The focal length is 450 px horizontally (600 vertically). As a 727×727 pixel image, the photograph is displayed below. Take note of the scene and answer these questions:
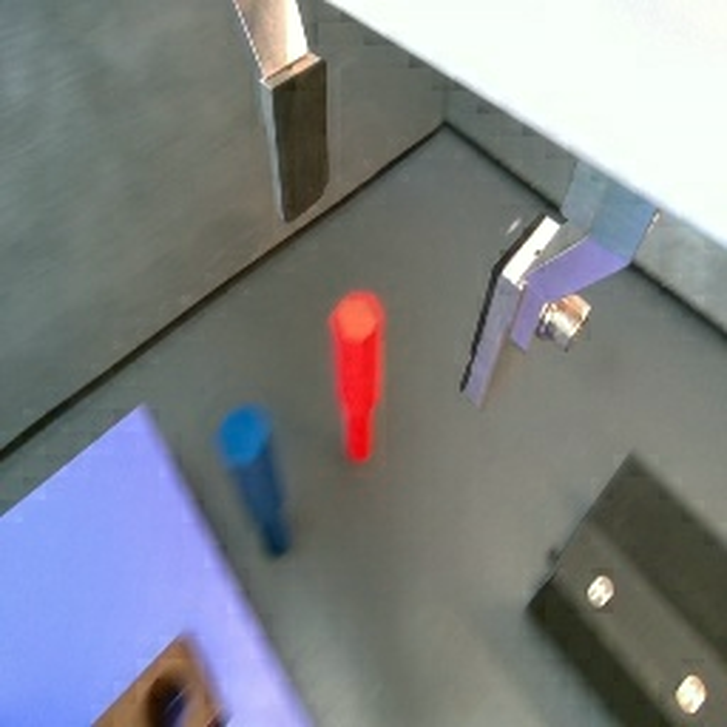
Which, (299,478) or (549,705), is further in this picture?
(299,478)

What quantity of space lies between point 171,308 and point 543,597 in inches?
11.34

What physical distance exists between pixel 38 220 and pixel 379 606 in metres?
0.286

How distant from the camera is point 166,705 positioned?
0.194 m

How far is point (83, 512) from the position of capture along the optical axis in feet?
0.723

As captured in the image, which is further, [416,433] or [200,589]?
[416,433]

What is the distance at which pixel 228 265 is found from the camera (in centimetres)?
35.6

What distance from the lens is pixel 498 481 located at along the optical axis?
285 millimetres

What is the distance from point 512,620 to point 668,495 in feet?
0.327

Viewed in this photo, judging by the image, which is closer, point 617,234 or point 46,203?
point 617,234

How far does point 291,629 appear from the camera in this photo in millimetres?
247

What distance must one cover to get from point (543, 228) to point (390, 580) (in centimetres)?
19.1

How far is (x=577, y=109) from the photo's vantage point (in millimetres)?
65

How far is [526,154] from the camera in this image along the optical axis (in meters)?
0.413

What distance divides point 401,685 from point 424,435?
116 mm

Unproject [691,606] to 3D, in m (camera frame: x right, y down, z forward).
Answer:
(0.181, 0.097, 0.237)

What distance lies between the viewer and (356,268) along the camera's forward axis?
372 millimetres

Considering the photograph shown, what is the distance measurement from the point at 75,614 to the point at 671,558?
0.303 meters

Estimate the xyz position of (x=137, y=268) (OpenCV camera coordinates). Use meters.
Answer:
(-0.159, -0.054, 0.323)

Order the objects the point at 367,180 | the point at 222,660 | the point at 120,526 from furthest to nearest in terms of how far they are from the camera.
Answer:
the point at 367,180 > the point at 120,526 > the point at 222,660

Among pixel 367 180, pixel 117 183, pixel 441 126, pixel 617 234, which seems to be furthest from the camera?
pixel 441 126

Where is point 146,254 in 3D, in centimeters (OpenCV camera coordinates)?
(-15.3, -6.2, 32.6)

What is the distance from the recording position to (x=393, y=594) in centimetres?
25.4
